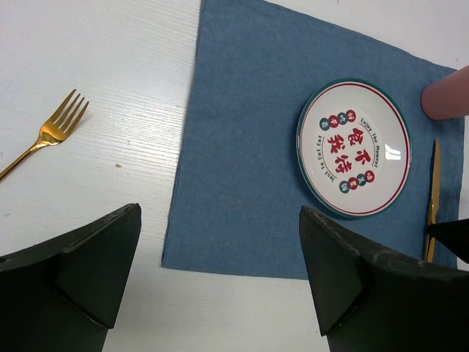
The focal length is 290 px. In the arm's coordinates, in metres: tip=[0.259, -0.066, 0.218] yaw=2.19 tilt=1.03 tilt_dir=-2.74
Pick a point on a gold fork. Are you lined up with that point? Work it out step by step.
Gold fork: pixel (56, 130)
Where the gripper would land if lowered vertically: (166, 209)
Gap right in the image ≈ -0.122 m
Gap up in the image ≈ 0.084 m
Image right, in the arm's axes = (cos(yaw), sin(yaw)) = (cos(2.19), sin(2.19)) = (-0.580, 0.814)
Image up, in the arm's axes = (-sin(yaw), cos(yaw)) = (-0.814, -0.580)
Move = gap right × image right + gap up × image up = -0.122 × (-0.580, 0.814) + 0.084 × (-0.814, -0.580) = (0.002, -0.148) m
Goal = tip + move = (0.259, -0.066) + (0.002, -0.148) = (0.261, -0.214) m
Length of the move = √(0.002² + (-0.148)²) = 0.148 m
Lined up (within 0.02 m)? 0.148 ≥ 0.02, so no
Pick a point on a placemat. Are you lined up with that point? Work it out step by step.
Placemat: pixel (266, 55)
Where the gripper would land if lowered vertically: (166, 209)
Gap right in the image ≈ 0.127 m
Gap up in the image ≈ 0.211 m
Image right, in the arm's axes = (cos(yaw), sin(yaw)) = (cos(2.19), sin(2.19)) = (-0.580, 0.814)
Image up, in the arm's axes = (-sin(yaw), cos(yaw)) = (-0.814, -0.580)
Move = gap right × image right + gap up × image up = 0.127 × (-0.580, 0.814) + 0.211 × (-0.814, -0.580) = (-0.245, -0.019) m
Goal = tip + move = (0.259, -0.066) + (-0.245, -0.019) = (0.014, -0.085) m
Length of the move = √((-0.245)² + (-0.019)²) = 0.246 m
Lined up (within 0.02 m)? 0.246 ≥ 0.02, so no
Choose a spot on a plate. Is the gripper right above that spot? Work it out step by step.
Plate: pixel (354, 150)
Where the gripper would land if lowered vertically: (166, 209)
Gap right in the image ≈ 0.269 m
Gap up in the image ≈ 0.088 m
Image right, in the arm's axes = (cos(yaw), sin(yaw)) = (cos(2.19), sin(2.19)) = (-0.580, 0.814)
Image up, in the arm's axes = (-sin(yaw), cos(yaw)) = (-0.814, -0.580)
Move = gap right × image right + gap up × image up = 0.269 × (-0.580, 0.814) + 0.088 × (-0.814, -0.580) = (-0.228, 0.168) m
Goal = tip + move = (0.259, -0.066) + (-0.228, 0.168) = (0.031, 0.102) m
Length of the move = √((-0.228)² + 0.168²) = 0.283 m
Lined up (within 0.02 m)? 0.283 ≥ 0.02, so no
